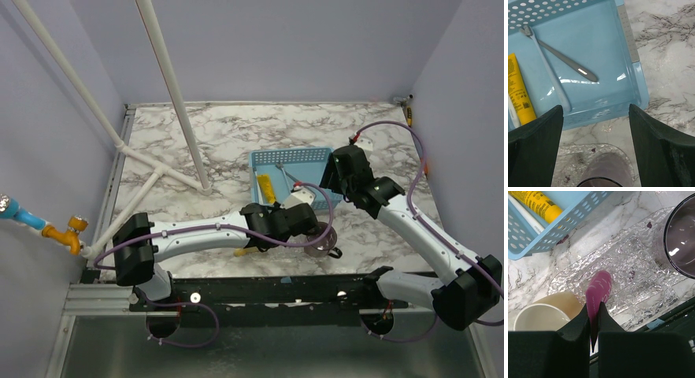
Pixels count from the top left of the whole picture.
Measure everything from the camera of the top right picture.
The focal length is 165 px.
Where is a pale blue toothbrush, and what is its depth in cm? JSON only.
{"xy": [551, 75], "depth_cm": 31.9}
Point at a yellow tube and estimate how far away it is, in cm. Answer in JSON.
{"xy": [514, 88], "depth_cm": 31.3}
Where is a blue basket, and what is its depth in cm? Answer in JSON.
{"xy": [632, 48], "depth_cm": 21.7}
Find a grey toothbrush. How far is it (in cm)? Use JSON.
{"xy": [565, 61], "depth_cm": 30.9}
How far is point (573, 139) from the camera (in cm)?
32.2
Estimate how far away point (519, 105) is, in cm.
30.6
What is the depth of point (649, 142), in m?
0.086
